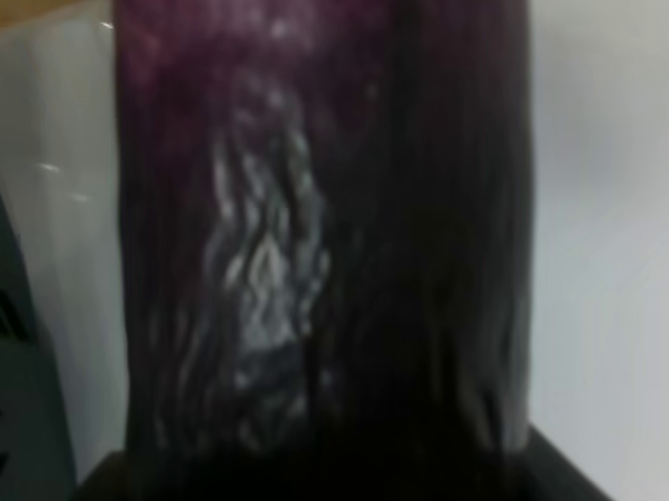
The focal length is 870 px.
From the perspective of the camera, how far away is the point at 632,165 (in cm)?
24.6

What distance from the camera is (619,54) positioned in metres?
0.249

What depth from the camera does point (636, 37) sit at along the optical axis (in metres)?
0.247

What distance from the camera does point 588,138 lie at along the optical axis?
0.250 meters

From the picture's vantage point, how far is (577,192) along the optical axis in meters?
0.250

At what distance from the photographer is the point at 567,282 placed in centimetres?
25.0

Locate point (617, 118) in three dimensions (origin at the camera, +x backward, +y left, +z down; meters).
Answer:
(-0.248, -0.081, -0.038)

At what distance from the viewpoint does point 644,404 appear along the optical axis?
0.792 ft

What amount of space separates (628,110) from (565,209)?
1.29 inches

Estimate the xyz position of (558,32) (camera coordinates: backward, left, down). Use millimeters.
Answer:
(-254, -65, -63)

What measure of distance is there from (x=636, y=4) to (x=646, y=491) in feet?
0.452

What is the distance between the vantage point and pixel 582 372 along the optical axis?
0.247 m

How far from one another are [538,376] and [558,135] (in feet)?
0.231

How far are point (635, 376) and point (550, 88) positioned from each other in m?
0.087
